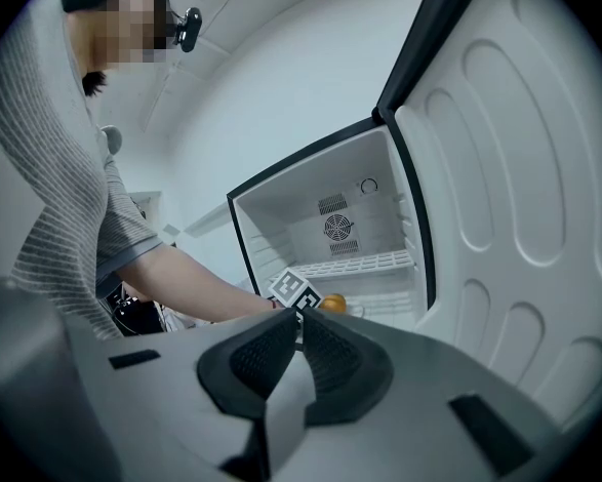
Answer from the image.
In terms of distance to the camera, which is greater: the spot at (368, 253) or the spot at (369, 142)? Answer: The spot at (368, 253).
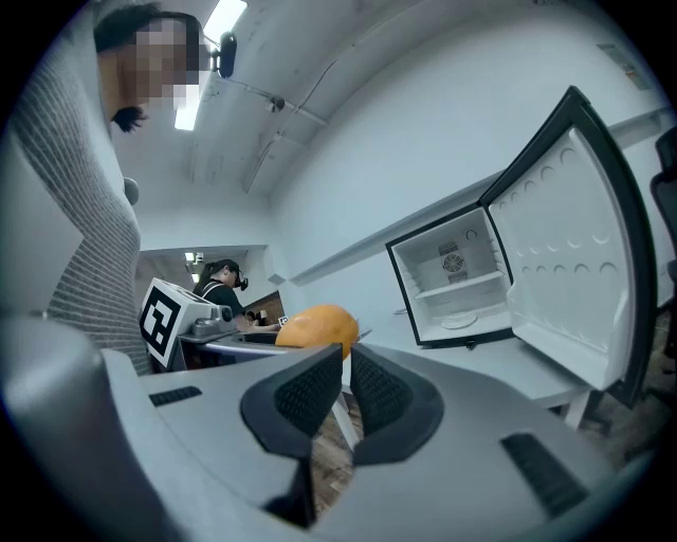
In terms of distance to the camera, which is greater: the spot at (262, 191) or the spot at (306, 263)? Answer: The spot at (262, 191).
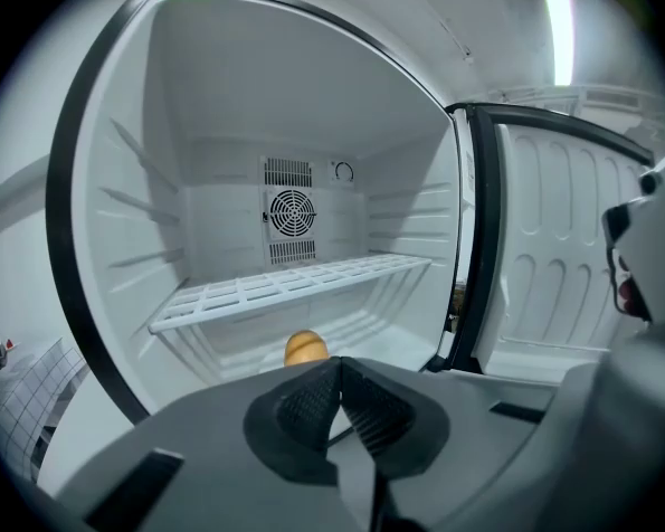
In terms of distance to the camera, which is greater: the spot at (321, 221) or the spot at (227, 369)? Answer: The spot at (321, 221).
